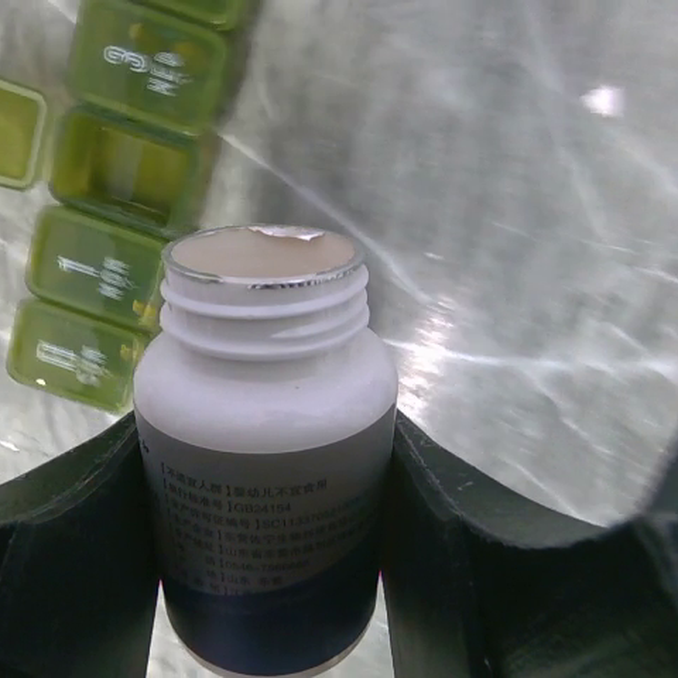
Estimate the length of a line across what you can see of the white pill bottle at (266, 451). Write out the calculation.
True size ≈ 4.5 cm
Edges: (141, 451), (390, 451)
Size in the image = 390 - 141 = 249 px
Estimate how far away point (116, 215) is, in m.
0.163
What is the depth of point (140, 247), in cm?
16.3
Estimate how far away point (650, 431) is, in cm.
19.9
